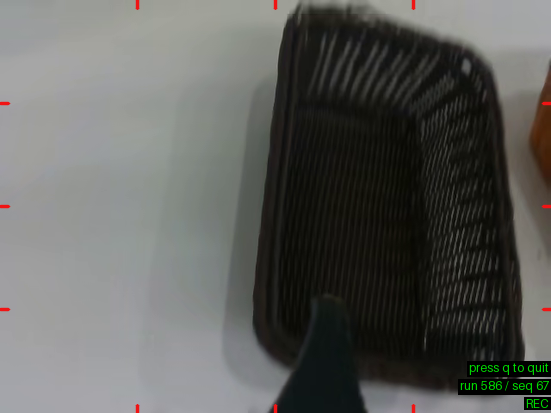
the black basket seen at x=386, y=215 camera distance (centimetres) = 49
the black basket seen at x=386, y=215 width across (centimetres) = 20
